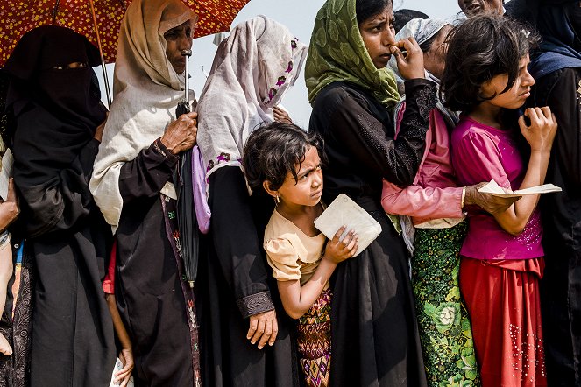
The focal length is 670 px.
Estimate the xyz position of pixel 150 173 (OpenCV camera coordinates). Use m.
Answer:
(-0.63, -0.09, 2.98)

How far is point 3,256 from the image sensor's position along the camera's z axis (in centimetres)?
288

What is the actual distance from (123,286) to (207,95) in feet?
3.18

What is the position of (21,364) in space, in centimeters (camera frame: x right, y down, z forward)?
(-116, 74, 288)

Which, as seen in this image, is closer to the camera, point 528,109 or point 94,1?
point 528,109

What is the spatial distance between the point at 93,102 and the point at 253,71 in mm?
806

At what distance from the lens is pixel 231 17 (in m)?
3.61

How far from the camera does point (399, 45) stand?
3.17 meters

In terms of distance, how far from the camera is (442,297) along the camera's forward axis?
2982 millimetres

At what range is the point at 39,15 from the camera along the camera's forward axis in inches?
137

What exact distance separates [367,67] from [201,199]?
1001mm

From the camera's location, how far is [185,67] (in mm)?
3221

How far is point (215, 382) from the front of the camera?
116 inches

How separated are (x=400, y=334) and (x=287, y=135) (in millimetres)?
1010

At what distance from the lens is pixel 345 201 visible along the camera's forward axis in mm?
2979

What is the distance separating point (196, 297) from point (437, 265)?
43.6 inches

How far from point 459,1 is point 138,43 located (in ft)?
6.98

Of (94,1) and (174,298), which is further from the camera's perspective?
(94,1)

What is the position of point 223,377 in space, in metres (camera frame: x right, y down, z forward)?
(-0.30, 0.83, 3.00)

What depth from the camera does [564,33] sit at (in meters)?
3.06

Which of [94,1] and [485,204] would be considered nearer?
[485,204]
